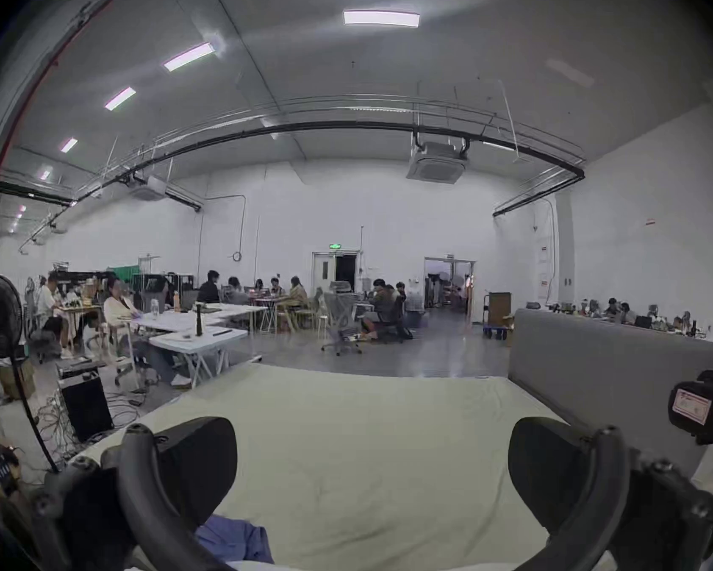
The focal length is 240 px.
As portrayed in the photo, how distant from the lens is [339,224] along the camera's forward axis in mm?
7512

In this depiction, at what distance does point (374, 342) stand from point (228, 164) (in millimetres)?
8043

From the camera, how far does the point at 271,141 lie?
623.9 centimetres

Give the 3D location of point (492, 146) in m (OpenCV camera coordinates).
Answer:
(3.763, -4.020, 5.412)

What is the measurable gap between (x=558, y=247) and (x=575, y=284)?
53.80 inches

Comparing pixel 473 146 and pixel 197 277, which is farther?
pixel 197 277

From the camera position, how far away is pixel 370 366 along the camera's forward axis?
327.2 centimetres

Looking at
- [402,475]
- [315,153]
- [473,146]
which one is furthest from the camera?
[315,153]

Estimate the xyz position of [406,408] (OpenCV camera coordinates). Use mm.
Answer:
(248, 621, 1093)

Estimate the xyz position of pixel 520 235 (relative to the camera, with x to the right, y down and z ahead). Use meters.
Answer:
(5.736, -1.868, 7.098)

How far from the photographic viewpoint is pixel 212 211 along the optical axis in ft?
25.504

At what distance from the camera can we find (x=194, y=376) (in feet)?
4.584

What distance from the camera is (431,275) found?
7960mm

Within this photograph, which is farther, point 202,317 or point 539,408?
point 202,317

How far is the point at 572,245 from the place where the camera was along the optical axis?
5.691m

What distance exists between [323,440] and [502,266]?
323.04 inches

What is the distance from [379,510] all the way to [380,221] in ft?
24.616

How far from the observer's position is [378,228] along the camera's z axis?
7.447 meters

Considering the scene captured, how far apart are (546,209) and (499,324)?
4.856 meters

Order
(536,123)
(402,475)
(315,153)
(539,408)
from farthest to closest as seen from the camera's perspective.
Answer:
(315,153)
(536,123)
(539,408)
(402,475)

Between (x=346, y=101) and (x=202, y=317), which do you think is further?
(x=346, y=101)

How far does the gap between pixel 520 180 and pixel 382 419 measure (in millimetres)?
9459

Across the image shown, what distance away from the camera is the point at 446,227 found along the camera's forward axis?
24.012 feet
